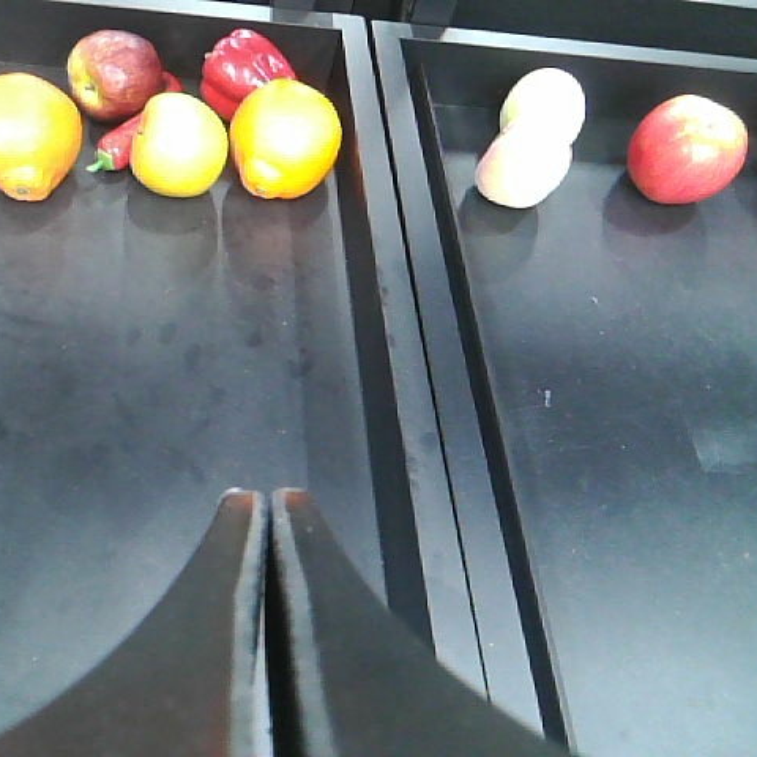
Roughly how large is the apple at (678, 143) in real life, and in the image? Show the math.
Physical size ≈ 9.2 cm
Edges: (648, 113), (723, 187)
Size in the image = √((723 - 648)² + (187 - 113)²) = 105 px
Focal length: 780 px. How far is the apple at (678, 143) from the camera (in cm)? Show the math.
Distance = focal length · physical size / size in the image = 780 · 9.2 / 105 = 68.3 cm
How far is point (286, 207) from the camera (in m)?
0.676
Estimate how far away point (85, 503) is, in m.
0.498
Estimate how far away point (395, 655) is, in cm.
7.6
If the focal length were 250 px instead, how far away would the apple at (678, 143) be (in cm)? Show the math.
Distance = focal length · physical size / size in the image = 250 · 9.2 / 105 = 21.9 cm
